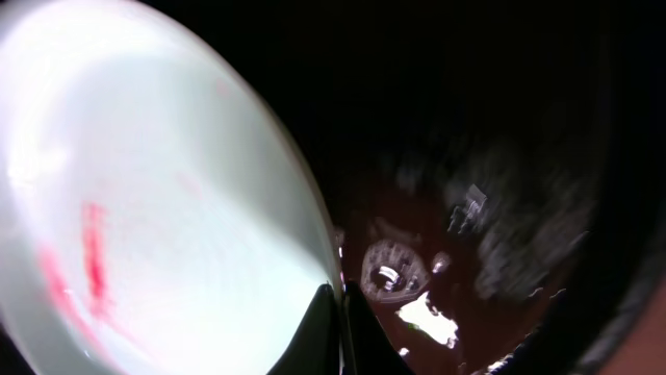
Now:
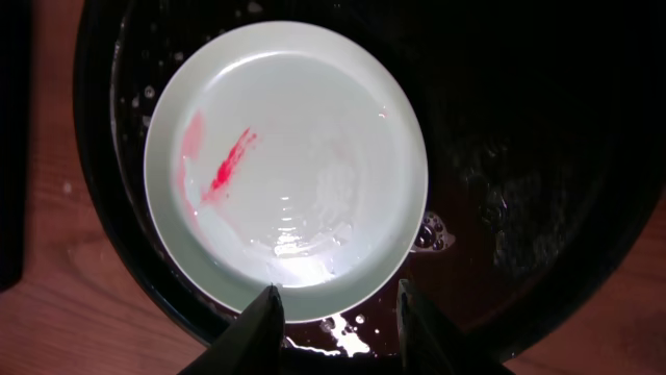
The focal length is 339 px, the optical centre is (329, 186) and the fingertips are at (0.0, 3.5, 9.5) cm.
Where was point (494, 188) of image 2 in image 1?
[452, 178]
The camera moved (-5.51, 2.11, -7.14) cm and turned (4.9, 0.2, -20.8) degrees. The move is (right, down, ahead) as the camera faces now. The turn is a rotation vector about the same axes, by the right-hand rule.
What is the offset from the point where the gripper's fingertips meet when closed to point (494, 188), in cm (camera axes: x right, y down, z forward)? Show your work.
In image 1: (452, 178)
Lens distortion: small
Corrected for the turn = (452, 178) rotated by (-4.9, -0.2, 20.8) degrees = (441, 251)
Shift in y = 251 − 188 = 63 px
Pixels from centre = 251 − 186 = 65 px
Depth = (focal length × move down − pixels from centre × move ahead) ÷ shift = (339 × 2.11 − 65 × (-7.14)) ÷ 63 = (715.29 − (-464.1)) ÷ 63 = 1179.39 ÷ 63 = 18.7 cm
Right of the camera = (x − centre x) × depth ÷ focal length = (494 − 329) × 18.7 ÷ 339 = 9.1 cm
Down from the camera = (y − centre y) × depth ÷ focal length = (188 − 186) × 18.7 ÷ 339 = 0.1 cm
Offset = (right, down, depth) − fingertips = (9.1, 0.1, 18.7) − (0.0, 3.5, 9.5) = (9.1, -3.4, 9.2) cm
If I closed now, would that point be between the fingertips? no
